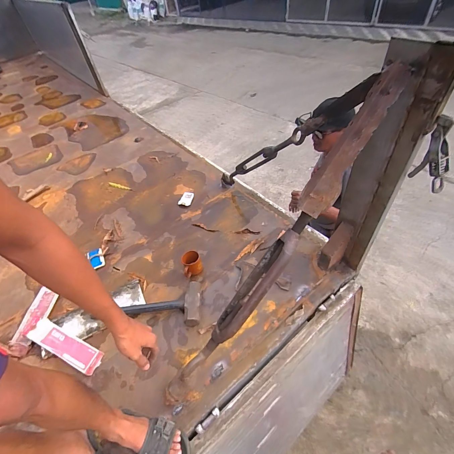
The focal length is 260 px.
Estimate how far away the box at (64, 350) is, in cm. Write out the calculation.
Edge pixels: (34, 327), (99, 366)
Physical size: about 27.8 cm
Size in pixels = sqrt((99 - 34)^2 + (366 - 327)^2) = 76 px
Distance from the camera = focal length * physical size / size in pixels = 260 * 27.8 / 76 = 95.1 cm
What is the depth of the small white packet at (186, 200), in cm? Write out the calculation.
Edge pixels: (189, 192), (183, 206)
Physical size: about 9.2 cm
Size in pixels = sqrt((189 - 183)^2 + (206 - 192)^2) = 15 px
Distance from the camera = focal length * physical size / size in pixels = 260 * 9.2 / 15 = 159.5 cm
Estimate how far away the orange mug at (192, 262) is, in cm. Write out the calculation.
Edge pixels: (188, 251), (195, 276)
Physical size: about 11.7 cm
Size in pixels = sqrt((195 - 188)^2 + (276 - 251)^2) = 26 px
Distance from the camera = focal length * physical size / size in pixels = 260 * 11.7 / 26 = 117.0 cm
